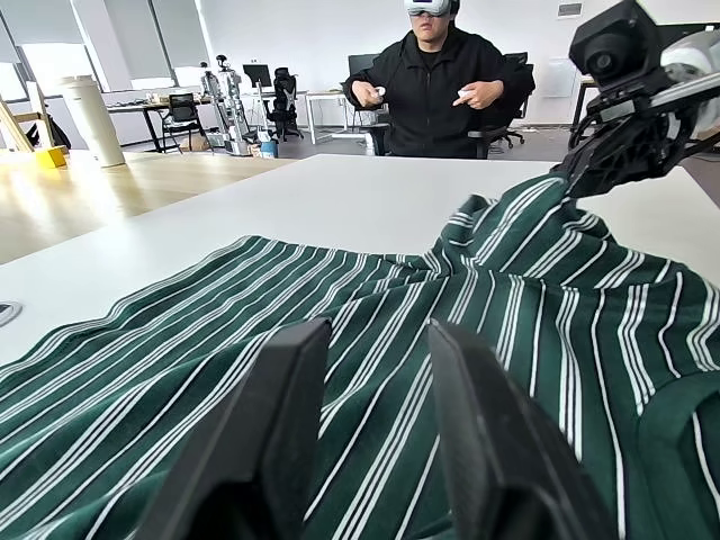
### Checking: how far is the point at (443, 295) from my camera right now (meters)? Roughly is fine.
0.25 m

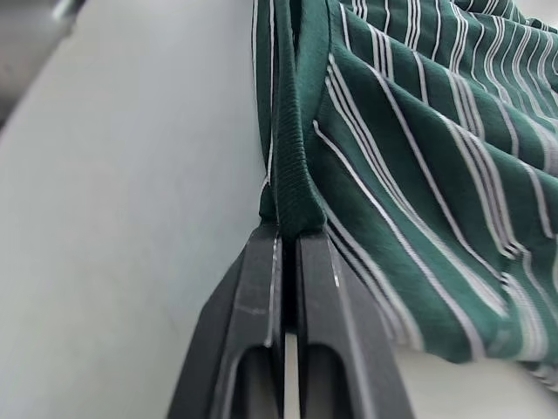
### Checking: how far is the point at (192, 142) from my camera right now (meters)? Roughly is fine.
0.12 m

